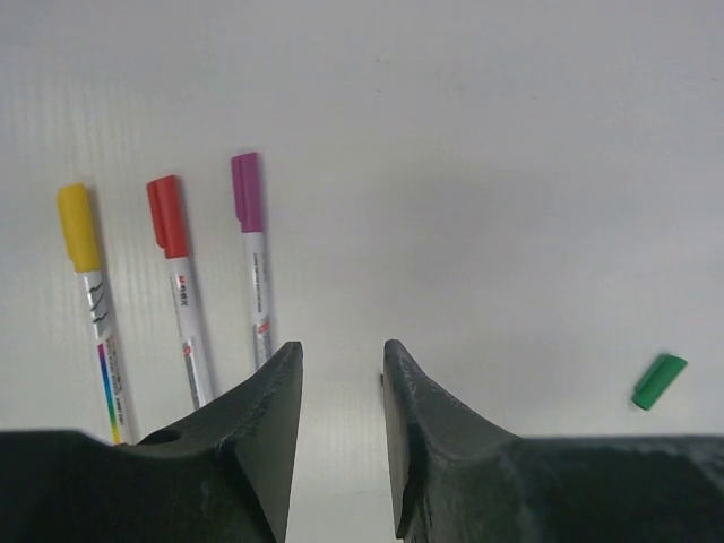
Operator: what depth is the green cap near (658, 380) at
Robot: Estimated at 0.28 metres.
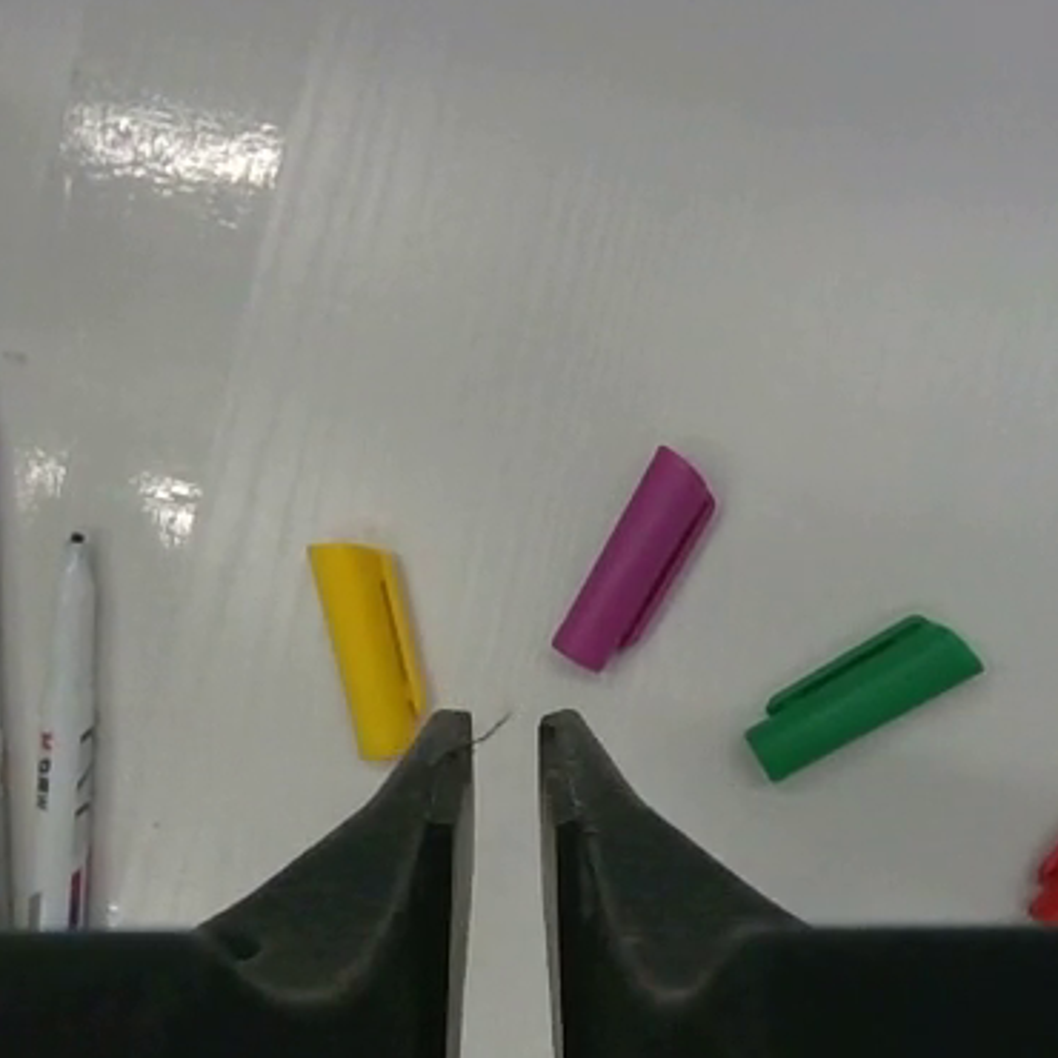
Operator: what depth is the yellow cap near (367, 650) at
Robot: Estimated at 0.21 metres.
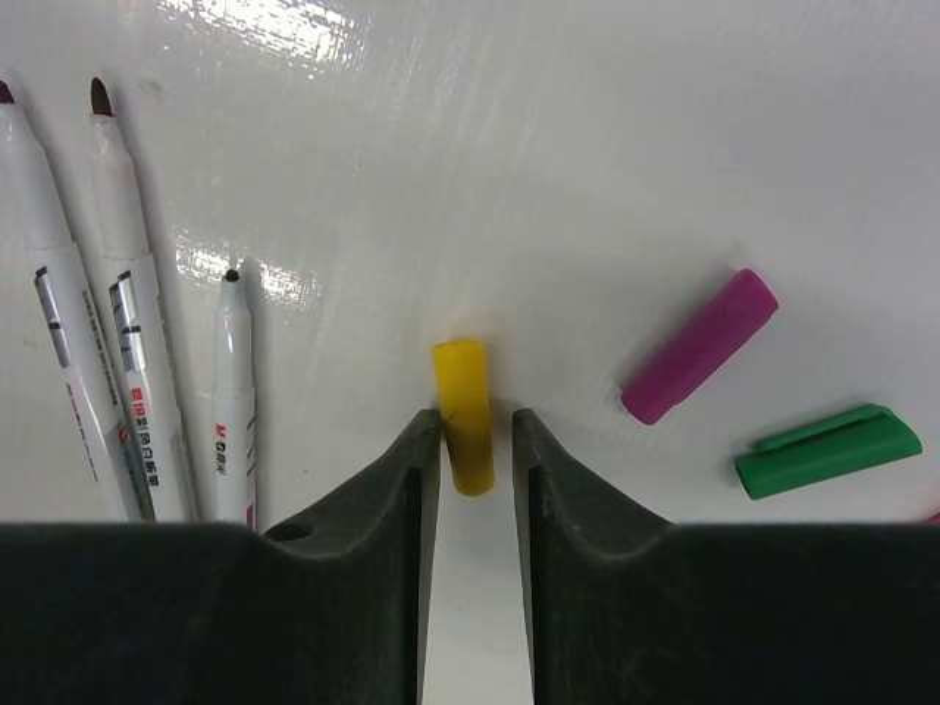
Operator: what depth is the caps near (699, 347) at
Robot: Estimated at 0.13 metres.
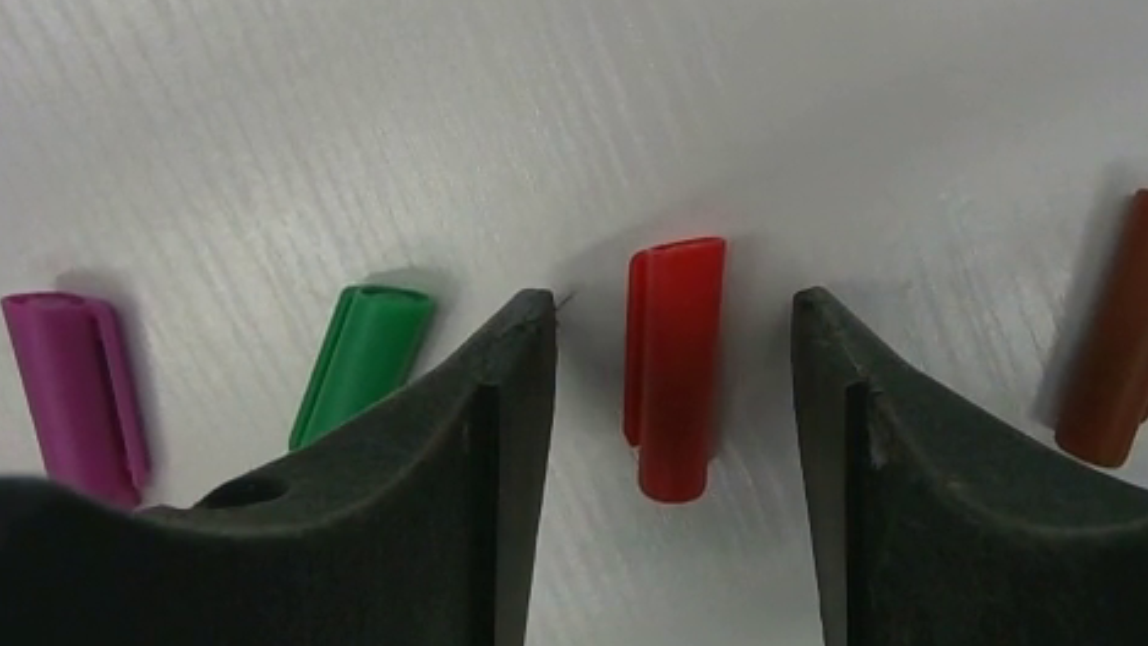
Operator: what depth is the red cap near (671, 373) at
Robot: Estimated at 0.15 metres.
